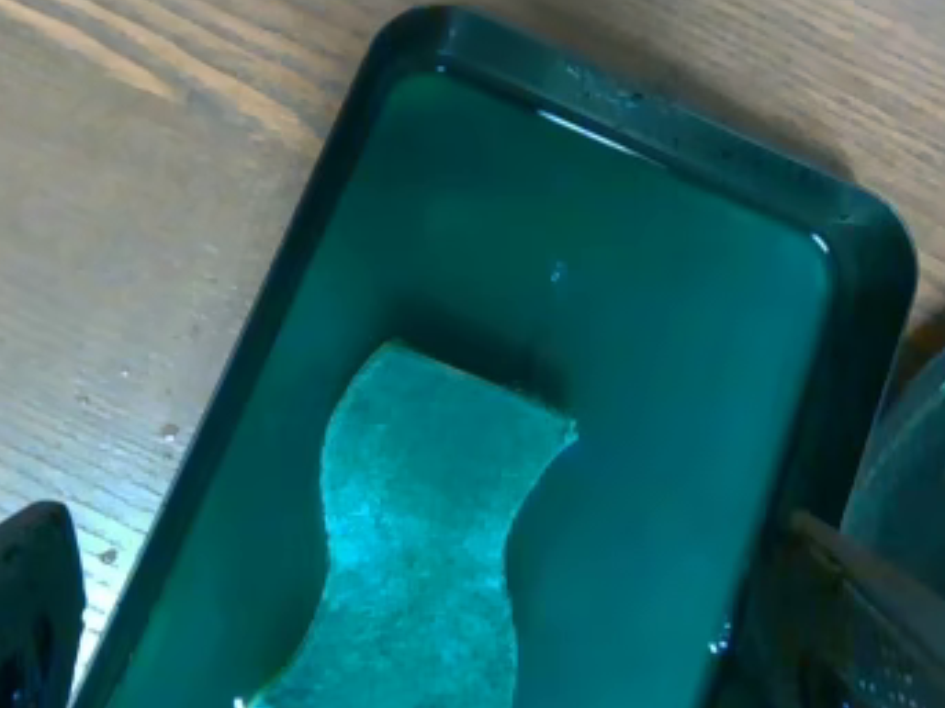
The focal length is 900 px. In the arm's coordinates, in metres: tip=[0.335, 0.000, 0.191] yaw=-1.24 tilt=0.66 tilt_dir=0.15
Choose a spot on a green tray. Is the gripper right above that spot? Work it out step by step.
Green tray: at (552, 232)
Where the gripper would land: (333, 461)
Error right in the image ≈ 0.073 m
Error up in the image ≈ 0.075 m
Image right, in the arm's axes = (cos(yaw), sin(yaw)) = (cos(-1.24), sin(-1.24)) = (0.325, -0.946)
Image up, in the arm's axes = (-sin(yaw), cos(yaw)) = (0.946, 0.325)
Move = error right · image right + error up · image up = 0.073 · (0.325, -0.946) + 0.075 · (0.946, 0.325) = (0.095, -0.045) m
Target = tip + move = (0.335, 0.000) + (0.095, -0.045) = (0.430, -0.045) m
Distance to move = √(0.095² + (-0.045)²) = 0.105 m
Lined up (within 0.02 m)? 0.105 ≥ 0.02, so no
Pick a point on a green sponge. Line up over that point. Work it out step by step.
Green sponge: at (442, 444)
Where the gripper would land: (333, 461)
Error right in the image ≈ 0.032 m
Error up in the image ≈ 0.005 m
Image right, in the arm's axes = (cos(yaw), sin(yaw)) = (cos(-1.24), sin(-1.24)) = (0.325, -0.946)
Image up, in the arm's axes = (-sin(yaw), cos(yaw)) = (0.946, 0.325)
Move = error right · image right + error up · image up = 0.032 · (0.325, -0.946) + 0.005 · (0.946, 0.325) = (0.015, -0.029) m
Target = tip + move = (0.335, 0.000) + (0.015, -0.029) = (0.350, -0.029) m
Distance to move = √(0.015² + (-0.029)²) = 0.033 m
Lined up before moving (within 0.02 m)? 0.033 ≥ 0.02, so no
